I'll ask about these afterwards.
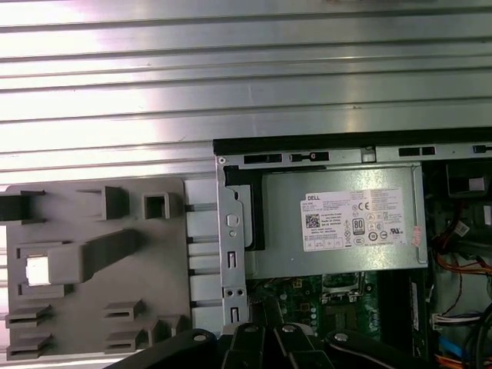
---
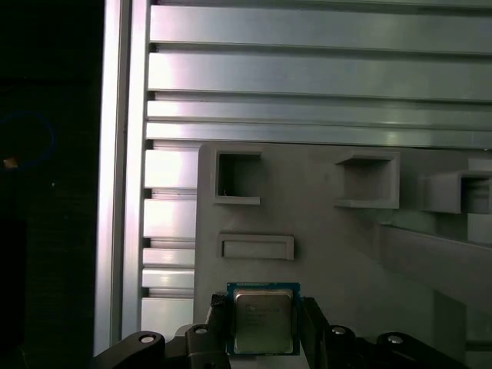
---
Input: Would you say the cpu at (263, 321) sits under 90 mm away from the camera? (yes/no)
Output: No
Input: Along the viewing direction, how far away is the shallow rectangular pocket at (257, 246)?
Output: 230 mm
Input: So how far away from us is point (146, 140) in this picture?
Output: 248 mm
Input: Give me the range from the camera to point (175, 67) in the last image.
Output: 248 mm
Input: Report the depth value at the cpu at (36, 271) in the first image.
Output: 354 mm
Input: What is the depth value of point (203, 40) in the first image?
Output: 389 mm
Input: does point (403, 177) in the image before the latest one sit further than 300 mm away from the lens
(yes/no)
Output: No
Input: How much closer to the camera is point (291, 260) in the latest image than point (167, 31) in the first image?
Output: 149 mm
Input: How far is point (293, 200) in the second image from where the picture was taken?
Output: 240 mm
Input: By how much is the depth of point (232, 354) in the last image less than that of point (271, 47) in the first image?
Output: 242 mm
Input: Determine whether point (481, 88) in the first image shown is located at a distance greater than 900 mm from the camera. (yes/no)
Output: No
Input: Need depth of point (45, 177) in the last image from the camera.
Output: 1088 mm
